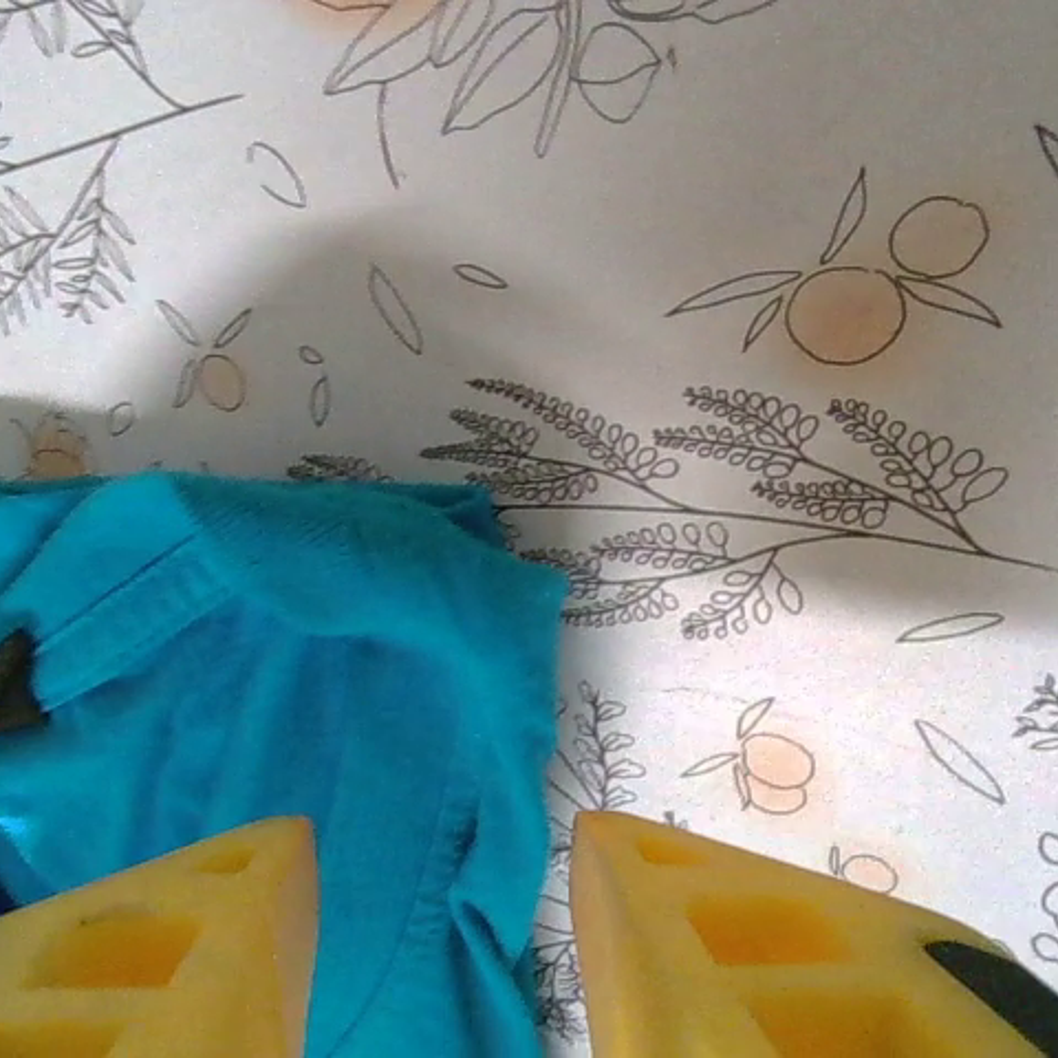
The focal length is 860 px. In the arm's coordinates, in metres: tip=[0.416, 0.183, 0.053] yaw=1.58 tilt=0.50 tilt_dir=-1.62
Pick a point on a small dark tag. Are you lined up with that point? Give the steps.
Small dark tag: at (1, 684)
Going straight down, the gripper lands at: (545, 712)
Offset right in the picture ≈ -0.088 m
Offset up in the picture ≈ -0.009 m (as if seen from straight overhead; perspective puts the point's pixel above the landing spot)
Picture right, in the arm's axes = (cos(yaw), sin(yaw)) = (cos(1.58), sin(1.58)) = (-0.009, 1.000)
Picture up, in the arm's axes = (-sin(yaw), cos(yaw)) = (-1.000, -0.009)
Move = offset right * picture right + offset up * picture up = -0.088 * (-0.009, 1.000) + (-0.009) * (-1.000, -0.009) = (0.010, -0.088) m
Goal = tip + move = (0.416, 0.183) + (0.010, -0.088) = (0.426, 0.095) m
Distance to move = sqrt(0.010^2 + (-0.088)^2) = 0.089 m
Lined up (within 0.02 m)? 0.089 >= 0.02, so no
